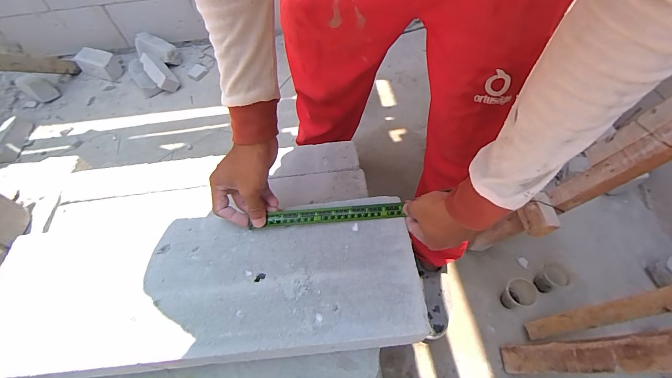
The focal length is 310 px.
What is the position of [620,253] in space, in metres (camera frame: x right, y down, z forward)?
(0.790, 0.178, 0.872)

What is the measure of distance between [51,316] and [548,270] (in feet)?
3.438

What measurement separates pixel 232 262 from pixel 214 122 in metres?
0.926

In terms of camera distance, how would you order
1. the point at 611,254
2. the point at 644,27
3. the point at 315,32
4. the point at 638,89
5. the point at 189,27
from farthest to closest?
the point at 189,27 → the point at 611,254 → the point at 315,32 → the point at 638,89 → the point at 644,27

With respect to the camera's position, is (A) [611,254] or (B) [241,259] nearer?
(B) [241,259]

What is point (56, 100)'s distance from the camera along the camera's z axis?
1.393 metres

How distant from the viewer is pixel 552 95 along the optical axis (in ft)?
0.858

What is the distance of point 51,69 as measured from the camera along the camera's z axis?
4.514 ft

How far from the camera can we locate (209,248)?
0.452m

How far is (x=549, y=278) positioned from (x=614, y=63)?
69.8 cm

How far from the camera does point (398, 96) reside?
1.257m

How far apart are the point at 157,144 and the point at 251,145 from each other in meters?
0.972

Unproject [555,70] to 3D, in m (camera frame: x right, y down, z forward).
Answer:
(0.181, -0.098, 0.259)

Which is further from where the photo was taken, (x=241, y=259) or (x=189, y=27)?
(x=189, y=27)

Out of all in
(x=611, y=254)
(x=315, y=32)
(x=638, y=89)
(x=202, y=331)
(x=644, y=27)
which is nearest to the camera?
(x=644, y=27)

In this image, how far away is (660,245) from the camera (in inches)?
32.98

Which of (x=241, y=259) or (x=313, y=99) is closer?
(x=241, y=259)

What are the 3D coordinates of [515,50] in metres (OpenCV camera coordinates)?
(0.230, -0.177, 0.402)

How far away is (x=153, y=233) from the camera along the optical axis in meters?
0.696

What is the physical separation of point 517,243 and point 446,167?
19.04 inches

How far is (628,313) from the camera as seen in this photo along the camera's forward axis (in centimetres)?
60.0

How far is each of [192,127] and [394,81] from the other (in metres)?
0.833

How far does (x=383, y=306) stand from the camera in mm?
397
